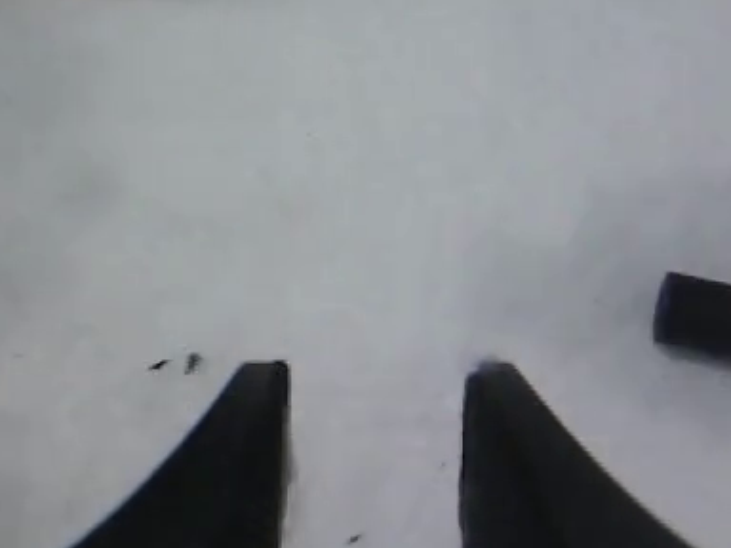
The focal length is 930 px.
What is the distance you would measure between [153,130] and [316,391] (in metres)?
0.094

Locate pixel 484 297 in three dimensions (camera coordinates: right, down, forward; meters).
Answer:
(0.032, 0.006, 0.252)

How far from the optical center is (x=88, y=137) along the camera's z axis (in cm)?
28.4

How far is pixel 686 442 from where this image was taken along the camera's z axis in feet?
0.776

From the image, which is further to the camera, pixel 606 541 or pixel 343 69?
pixel 343 69

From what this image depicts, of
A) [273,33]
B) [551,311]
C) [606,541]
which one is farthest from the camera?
[273,33]

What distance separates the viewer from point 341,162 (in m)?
0.267

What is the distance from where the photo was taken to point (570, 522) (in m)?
0.085

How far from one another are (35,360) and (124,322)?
0.028 meters

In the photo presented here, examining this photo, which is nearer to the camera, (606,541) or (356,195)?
(606,541)

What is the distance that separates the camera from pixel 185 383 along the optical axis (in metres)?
0.263

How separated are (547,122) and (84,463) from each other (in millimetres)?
159

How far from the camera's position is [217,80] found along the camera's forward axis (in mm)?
279

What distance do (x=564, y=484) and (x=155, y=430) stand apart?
189mm

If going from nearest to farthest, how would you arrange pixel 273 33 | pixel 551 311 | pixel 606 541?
pixel 606 541
pixel 551 311
pixel 273 33

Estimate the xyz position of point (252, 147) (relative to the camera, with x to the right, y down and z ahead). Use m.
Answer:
(-0.033, -0.037, 0.273)

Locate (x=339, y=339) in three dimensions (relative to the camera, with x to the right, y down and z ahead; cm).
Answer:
(-0.7, 1.8, 25.7)

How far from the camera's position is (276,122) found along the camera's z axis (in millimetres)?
273

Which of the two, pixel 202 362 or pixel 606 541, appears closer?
pixel 606 541

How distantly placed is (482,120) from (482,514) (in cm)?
16.6

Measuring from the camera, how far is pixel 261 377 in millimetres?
119

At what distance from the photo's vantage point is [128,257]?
10.78 inches
